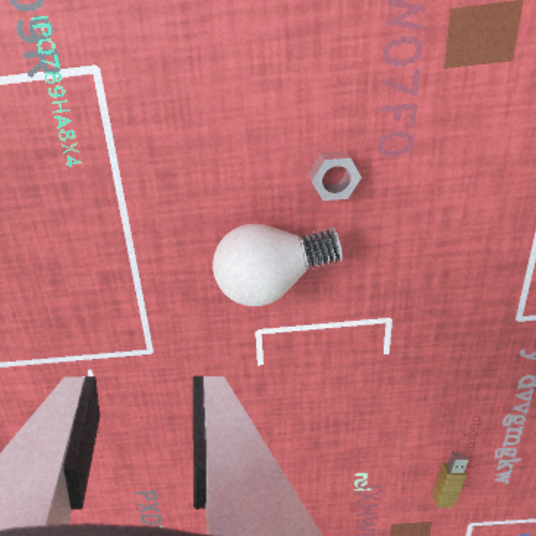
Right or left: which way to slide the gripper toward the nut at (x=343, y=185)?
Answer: right
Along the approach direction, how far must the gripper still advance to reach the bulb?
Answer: approx. 0.114 metres
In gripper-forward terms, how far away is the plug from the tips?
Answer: approx. 0.138 metres
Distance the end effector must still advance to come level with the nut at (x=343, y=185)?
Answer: approx. 0.143 metres
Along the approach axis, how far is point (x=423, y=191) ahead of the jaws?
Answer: approx. 0.148 metres
